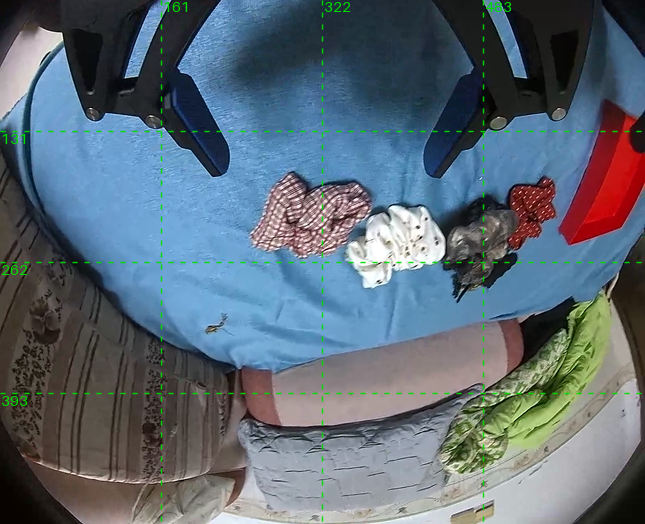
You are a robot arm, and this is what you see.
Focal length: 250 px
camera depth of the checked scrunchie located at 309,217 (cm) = 18.8
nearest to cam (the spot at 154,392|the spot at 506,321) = spot at 154,392
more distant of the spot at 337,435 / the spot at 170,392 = spot at 337,435
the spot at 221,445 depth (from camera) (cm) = 43.9
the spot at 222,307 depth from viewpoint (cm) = 33.1
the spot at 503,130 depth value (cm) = 15.9
